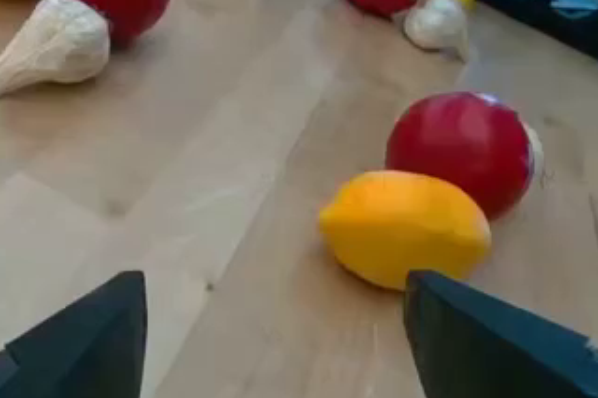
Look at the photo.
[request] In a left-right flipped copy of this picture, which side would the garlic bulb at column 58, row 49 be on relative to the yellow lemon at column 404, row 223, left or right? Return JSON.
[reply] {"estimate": "right"}
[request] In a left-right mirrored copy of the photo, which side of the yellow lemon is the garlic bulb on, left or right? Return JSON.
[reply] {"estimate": "right"}
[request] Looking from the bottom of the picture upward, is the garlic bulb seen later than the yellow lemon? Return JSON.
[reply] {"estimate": "yes"}
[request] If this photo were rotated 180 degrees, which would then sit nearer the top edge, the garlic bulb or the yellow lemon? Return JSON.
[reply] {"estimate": "the yellow lemon"}
